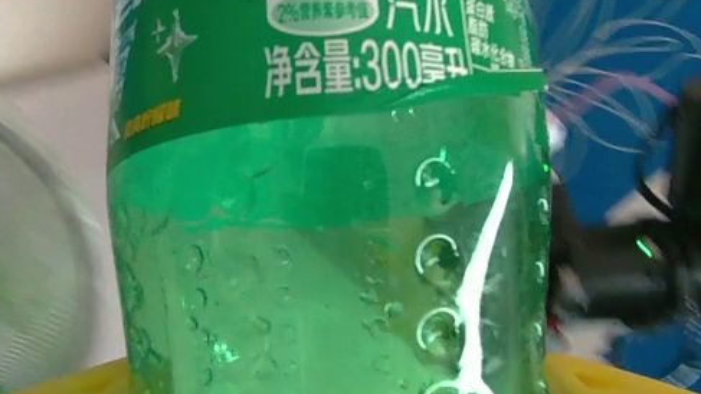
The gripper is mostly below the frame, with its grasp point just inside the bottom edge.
The hand-frame displacement from the fingertips to the bottle at pixel (328, 181) is 0.002 m to the left, 0.043 m up and 0.011 m back.
